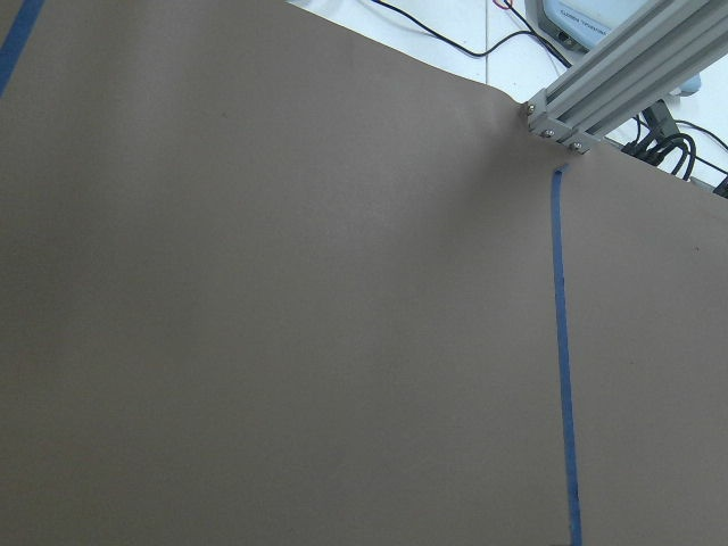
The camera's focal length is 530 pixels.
From the lens, point column 82, row 407 is about 25.4 cm away.
From where the picture was taken, point column 532, row 302 is about 40.2 cm away.
The direct distance between point column 116, row 211 and point column 73, row 42 works out to 11.0 cm.
Point column 181, row 251 is at a depth of 29.9 cm.
Point column 303, row 222 lies at roughly 33.9 cm from the camera.
Point column 116, row 211 appears at a camera distance of 29.1 cm.
